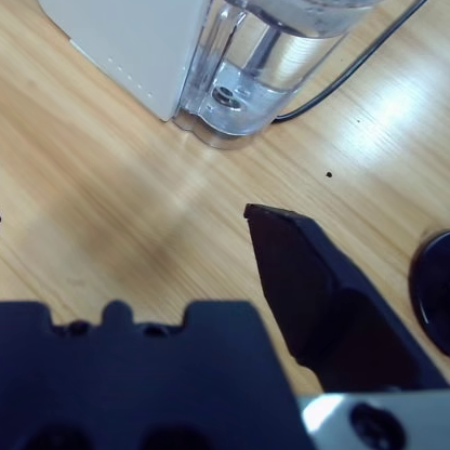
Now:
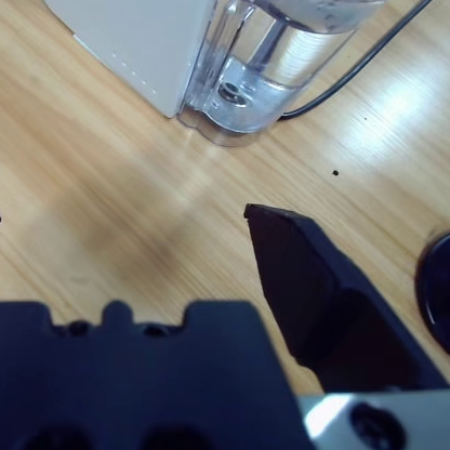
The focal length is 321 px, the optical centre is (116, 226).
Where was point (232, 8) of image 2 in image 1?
[224, 13]
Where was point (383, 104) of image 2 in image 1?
[375, 106]
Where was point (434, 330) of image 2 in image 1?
[427, 329]
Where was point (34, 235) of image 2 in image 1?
[31, 237]
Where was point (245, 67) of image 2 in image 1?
[240, 72]
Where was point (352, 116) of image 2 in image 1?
[345, 118]
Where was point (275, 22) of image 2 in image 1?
[268, 27]
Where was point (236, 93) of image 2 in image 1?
[230, 97]
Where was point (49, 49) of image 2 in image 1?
[45, 53]
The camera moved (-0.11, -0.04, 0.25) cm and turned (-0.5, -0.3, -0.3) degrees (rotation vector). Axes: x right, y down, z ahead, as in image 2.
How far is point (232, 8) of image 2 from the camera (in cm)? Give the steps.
Same point in image 1: (224, 13)
Lens distortion: small
Corrected for the turn = (224, 13) rotated by (0.5, 0.3, 0.3) degrees = (228, 9)
Parallax in x = 228 - 232 = -4 px, too small to triangulate
Depth ≈ 17.0 cm
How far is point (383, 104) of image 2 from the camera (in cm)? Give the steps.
Same point in image 1: (375, 106)
Lens distortion: small
Corrected for the turn = (375, 106) rotated by (0.5, 0.3, 0.3) degrees = (379, 104)
Parallax in x = 379 - 383 = -4 px, too small to triangulate
Depth ≈ 28.6 cm
